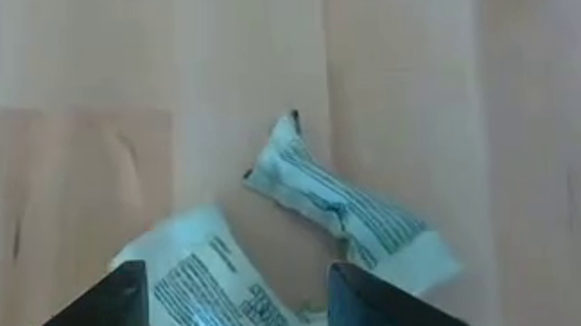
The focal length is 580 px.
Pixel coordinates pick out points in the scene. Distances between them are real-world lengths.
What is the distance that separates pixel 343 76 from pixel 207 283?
2.72 inches

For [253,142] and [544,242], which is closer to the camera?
[253,142]

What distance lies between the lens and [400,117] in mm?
169

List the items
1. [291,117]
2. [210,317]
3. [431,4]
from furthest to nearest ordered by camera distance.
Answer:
1. [431,4]
2. [291,117]
3. [210,317]

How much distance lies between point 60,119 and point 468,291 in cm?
11.8

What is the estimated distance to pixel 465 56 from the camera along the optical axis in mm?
179

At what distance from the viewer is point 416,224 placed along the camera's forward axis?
0.158 m

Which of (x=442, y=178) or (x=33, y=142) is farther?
(x=442, y=178)

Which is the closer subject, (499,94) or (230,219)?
(230,219)

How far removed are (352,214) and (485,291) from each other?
0.047 metres

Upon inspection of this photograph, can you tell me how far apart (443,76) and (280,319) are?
8.5 cm

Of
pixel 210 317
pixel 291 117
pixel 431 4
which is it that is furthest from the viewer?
pixel 431 4

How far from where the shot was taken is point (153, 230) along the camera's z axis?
139 mm

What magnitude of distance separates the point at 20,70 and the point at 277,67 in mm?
67

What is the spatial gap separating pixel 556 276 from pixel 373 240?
0.060 m

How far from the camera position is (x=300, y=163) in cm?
15.3

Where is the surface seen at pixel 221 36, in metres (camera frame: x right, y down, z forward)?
(-0.019, -0.034, 0.156)

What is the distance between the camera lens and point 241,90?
0.155 m

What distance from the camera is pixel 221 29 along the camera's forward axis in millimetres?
156

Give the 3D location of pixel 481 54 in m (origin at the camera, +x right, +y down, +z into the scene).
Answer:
(0.054, -0.031, 0.181)

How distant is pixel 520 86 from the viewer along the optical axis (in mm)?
184

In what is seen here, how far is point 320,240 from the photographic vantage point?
0.155 metres

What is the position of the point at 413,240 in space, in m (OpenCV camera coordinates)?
(0.030, 0.020, 0.156)
